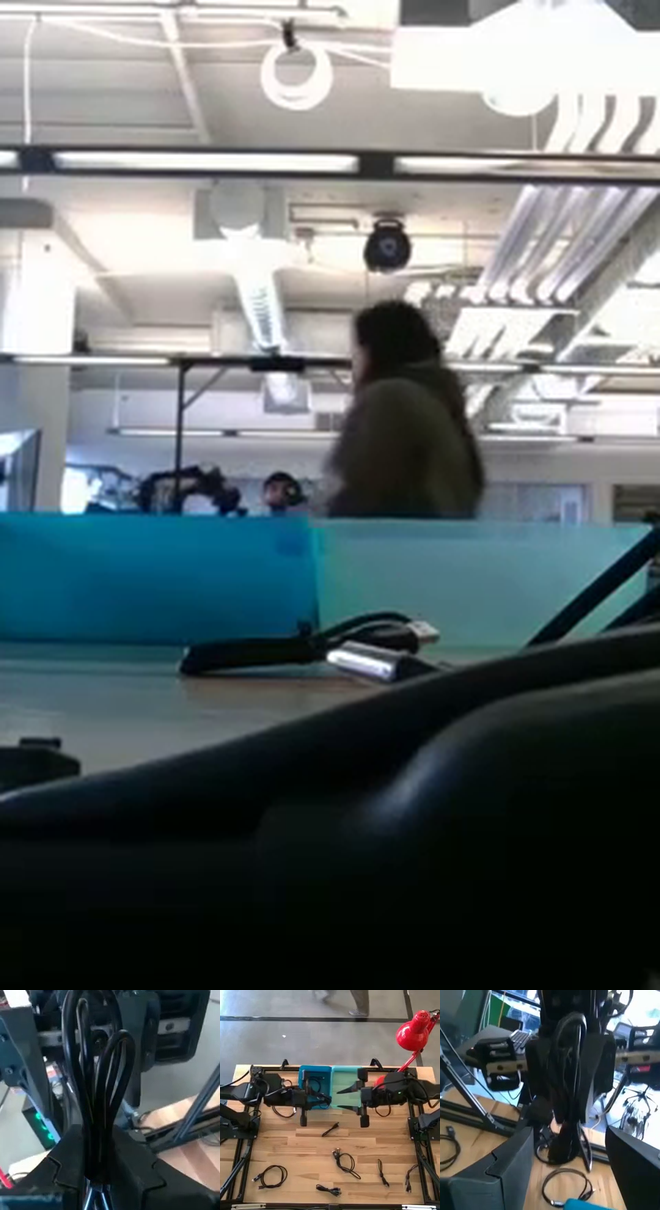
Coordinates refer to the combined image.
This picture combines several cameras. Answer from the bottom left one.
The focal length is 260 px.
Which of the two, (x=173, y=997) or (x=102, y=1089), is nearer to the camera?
(x=102, y=1089)

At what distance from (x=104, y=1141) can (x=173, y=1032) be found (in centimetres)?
14.1

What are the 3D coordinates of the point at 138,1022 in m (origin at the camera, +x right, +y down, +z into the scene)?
(0.017, -0.049, 0.165)

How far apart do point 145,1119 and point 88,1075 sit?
758 mm

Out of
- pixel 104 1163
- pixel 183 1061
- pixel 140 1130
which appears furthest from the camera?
pixel 140 1130

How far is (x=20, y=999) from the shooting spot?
233.7 centimetres

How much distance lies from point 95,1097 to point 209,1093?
602mm

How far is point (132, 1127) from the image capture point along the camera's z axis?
2.604 feet

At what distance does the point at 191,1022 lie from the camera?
0.20 meters

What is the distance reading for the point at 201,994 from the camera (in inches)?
7.35

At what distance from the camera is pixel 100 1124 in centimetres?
9.2

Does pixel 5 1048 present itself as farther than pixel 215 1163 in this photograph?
No

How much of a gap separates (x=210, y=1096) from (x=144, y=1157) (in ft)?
2.00

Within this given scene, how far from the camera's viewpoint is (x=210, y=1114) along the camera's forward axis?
0.74m

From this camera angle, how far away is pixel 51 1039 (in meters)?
0.18

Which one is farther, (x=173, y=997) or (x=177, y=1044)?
(x=177, y=1044)

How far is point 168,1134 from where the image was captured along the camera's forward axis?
72.0 centimetres

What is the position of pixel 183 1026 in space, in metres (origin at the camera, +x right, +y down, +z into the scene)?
(0.054, -0.055, 0.201)

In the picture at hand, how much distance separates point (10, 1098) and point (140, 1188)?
4.50m

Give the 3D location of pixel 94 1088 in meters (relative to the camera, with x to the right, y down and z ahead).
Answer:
(-0.006, -0.004, 0.091)

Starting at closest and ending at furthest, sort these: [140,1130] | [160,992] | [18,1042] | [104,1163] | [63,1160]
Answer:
[63,1160] < [104,1163] < [18,1042] < [160,992] < [140,1130]

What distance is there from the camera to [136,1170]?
0.07 metres

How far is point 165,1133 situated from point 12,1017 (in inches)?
25.13
